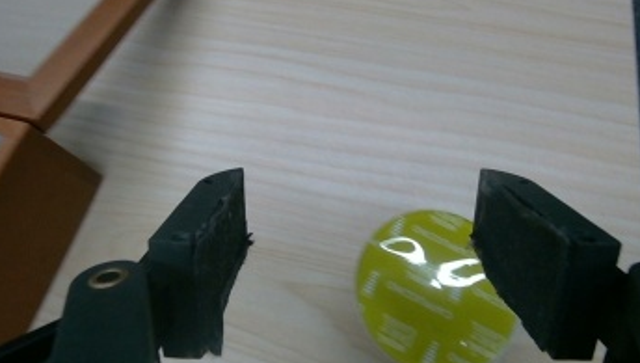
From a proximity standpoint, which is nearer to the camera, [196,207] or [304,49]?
[196,207]

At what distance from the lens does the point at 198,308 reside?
0.069 metres

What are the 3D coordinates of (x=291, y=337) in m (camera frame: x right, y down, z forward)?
(-0.011, 0.062, 0.163)

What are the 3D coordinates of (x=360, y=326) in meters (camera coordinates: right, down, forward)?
(0.016, 0.058, 0.163)

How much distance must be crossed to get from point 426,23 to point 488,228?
16.5 cm

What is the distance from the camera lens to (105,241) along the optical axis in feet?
0.608

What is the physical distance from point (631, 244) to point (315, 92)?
0.156 metres

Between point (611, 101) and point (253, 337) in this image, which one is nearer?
point (253, 337)

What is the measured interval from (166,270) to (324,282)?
110mm

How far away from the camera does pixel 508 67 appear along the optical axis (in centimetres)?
20.4

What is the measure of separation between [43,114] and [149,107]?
2.41 inches

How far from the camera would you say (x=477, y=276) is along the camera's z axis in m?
0.113

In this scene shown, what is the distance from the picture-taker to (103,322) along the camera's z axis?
0.182 ft

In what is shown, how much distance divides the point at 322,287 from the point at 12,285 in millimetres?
122

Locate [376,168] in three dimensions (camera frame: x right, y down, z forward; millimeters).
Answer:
(27, -6, 189)

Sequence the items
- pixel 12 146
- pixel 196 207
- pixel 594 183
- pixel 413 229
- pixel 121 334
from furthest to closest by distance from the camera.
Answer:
1. pixel 594 183
2. pixel 12 146
3. pixel 413 229
4. pixel 196 207
5. pixel 121 334

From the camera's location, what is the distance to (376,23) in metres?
0.222

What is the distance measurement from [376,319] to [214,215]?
6.2 centimetres

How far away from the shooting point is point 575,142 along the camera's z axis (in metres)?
0.186

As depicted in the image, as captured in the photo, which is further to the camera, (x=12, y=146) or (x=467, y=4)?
(x=467, y=4)

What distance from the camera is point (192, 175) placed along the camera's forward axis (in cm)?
19.5

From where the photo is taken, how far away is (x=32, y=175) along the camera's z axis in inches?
6.15

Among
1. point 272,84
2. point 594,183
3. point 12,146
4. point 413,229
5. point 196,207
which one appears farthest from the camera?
point 272,84
